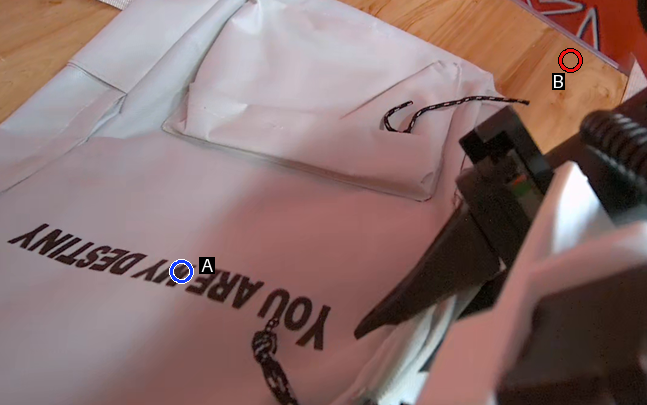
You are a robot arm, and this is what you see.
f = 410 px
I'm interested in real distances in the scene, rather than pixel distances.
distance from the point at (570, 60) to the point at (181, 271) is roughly 0.47 meters
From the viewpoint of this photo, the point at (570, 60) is 0.45 meters away.
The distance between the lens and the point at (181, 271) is 0.25 meters.
